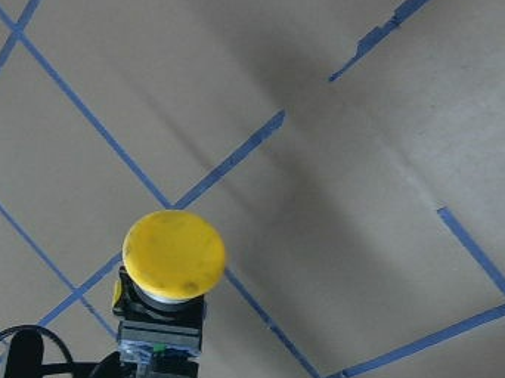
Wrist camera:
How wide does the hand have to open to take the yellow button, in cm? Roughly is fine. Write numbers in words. Seven centimetres.
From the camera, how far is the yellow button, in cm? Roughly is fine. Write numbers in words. Forty-six centimetres.
